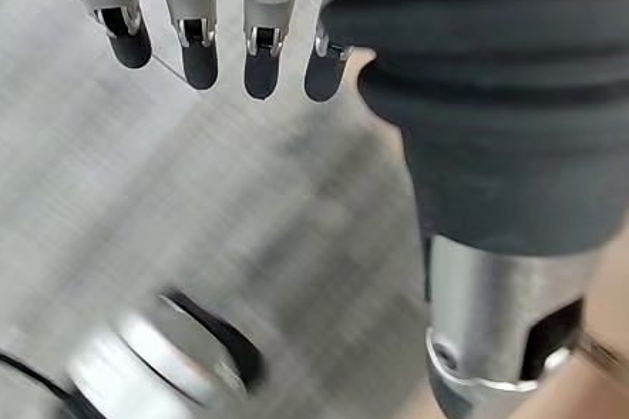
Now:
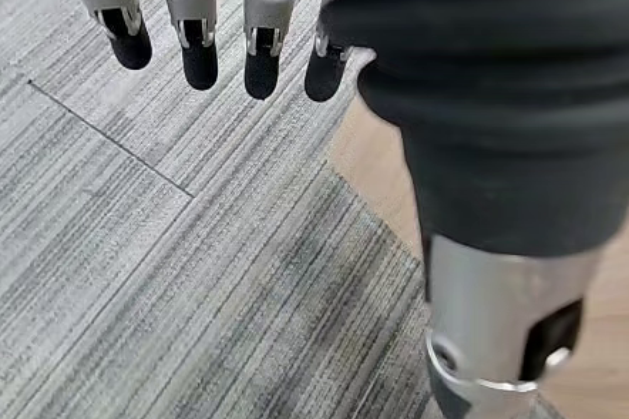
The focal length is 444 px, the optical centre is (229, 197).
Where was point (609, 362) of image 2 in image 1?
hidden
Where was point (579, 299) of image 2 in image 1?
on the gripper
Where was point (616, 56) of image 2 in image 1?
on the gripper
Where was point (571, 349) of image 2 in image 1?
on the gripper
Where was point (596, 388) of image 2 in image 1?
hidden
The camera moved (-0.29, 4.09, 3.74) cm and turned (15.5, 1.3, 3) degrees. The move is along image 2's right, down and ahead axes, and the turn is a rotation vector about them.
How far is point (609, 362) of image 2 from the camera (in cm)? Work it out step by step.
Same point in image 1: hidden, so can't triangulate
Depth ≈ 38.3 cm
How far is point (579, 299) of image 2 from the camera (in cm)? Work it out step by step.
Same point in image 1: it moves with the camera, so can't triangulate
Depth ≈ 5.5 cm
